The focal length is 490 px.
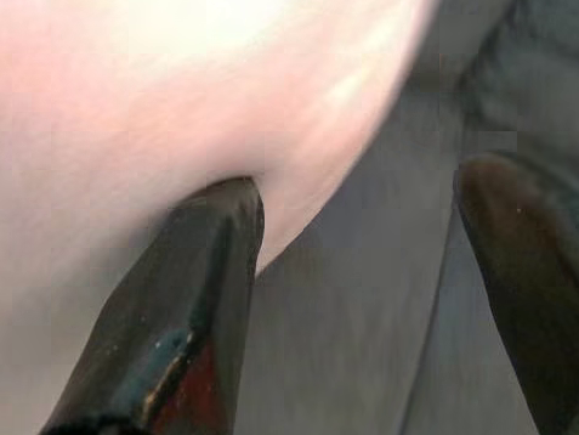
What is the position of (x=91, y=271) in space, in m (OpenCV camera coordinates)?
(-0.034, 0.009, 0.083)

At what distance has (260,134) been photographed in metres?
0.092

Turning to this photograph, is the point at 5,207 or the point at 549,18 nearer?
the point at 5,207

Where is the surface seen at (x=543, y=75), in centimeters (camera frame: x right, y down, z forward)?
(23.0, -12.9, 43.4)

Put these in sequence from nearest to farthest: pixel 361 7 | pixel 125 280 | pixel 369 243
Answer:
1. pixel 125 280
2. pixel 361 7
3. pixel 369 243

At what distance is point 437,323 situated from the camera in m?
0.380

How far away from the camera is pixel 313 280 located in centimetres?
35.5

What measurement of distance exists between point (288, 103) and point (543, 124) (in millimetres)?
448

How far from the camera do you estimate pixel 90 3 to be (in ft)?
0.198

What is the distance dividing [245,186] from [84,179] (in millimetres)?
28

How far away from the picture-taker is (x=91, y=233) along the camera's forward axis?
79 mm

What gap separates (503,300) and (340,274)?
28.3 cm

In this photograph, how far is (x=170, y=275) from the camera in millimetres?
65

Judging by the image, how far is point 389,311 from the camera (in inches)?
14.63

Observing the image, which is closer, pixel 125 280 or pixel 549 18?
pixel 125 280

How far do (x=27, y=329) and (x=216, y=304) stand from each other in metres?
0.042

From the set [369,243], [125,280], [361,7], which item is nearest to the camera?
[125,280]

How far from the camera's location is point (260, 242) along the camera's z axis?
0.094 metres

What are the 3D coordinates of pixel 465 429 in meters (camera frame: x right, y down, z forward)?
(0.124, 0.149, 0.355)

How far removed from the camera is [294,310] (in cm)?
34.4

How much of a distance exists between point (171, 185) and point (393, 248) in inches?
12.82

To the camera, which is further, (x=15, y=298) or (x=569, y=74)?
(x=569, y=74)
